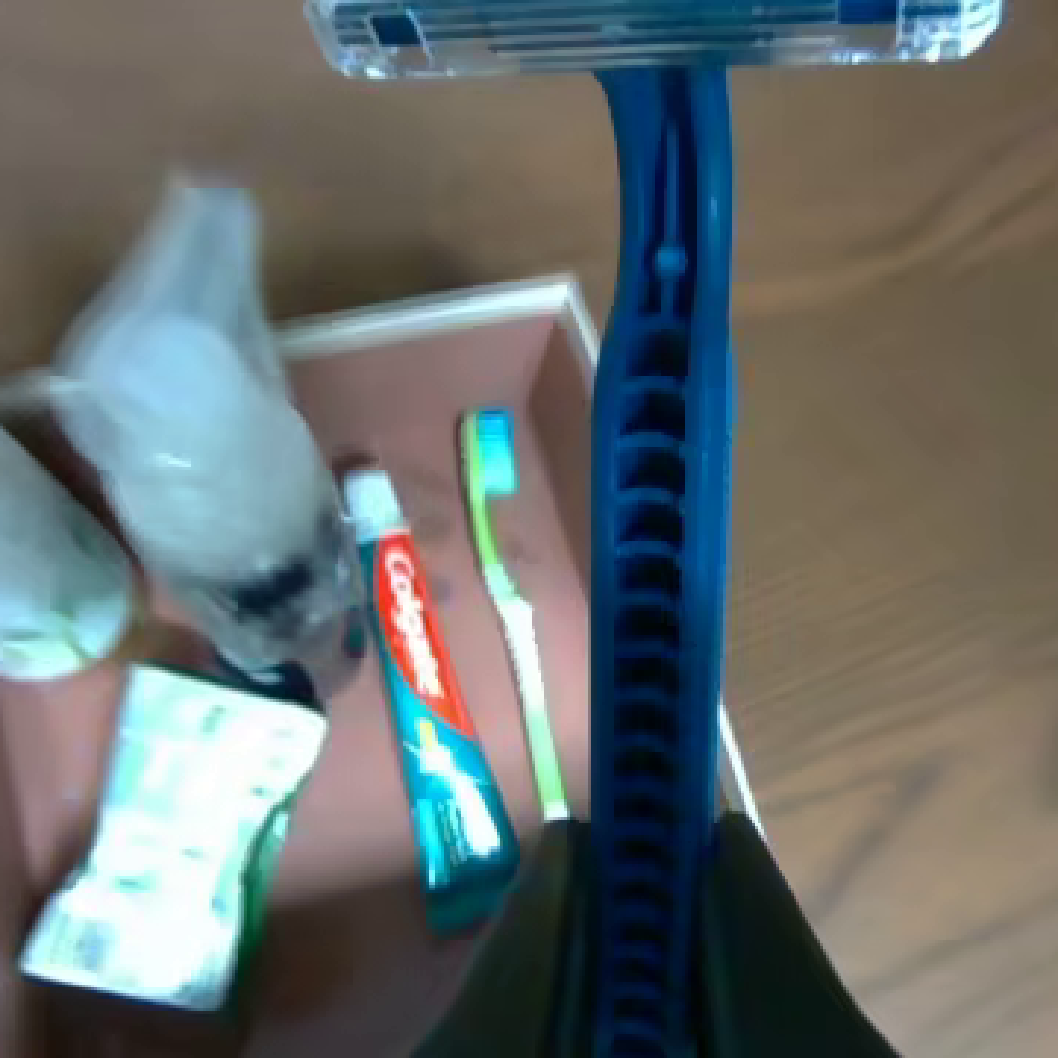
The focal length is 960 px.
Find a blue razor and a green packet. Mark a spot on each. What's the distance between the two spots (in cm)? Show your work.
Blue razor: pixel (645, 906), depth ≈ 8.3 cm
Green packet: pixel (148, 927), depth ≈ 25.4 cm
Difference across the image ≈ 14.9 cm
Depth difference = 25.4 − 8.3 = 17.1 cm
Distance = √(difference across the image² + depth difference²) = √(14.9² + 17.1²) = 22.7 cm
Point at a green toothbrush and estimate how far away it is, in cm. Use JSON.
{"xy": [486, 430], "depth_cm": 33.8}
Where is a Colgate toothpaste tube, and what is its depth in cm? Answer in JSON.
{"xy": [459, 821], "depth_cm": 30.1}
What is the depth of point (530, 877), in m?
0.080
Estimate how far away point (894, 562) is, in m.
0.374
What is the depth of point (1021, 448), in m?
0.403
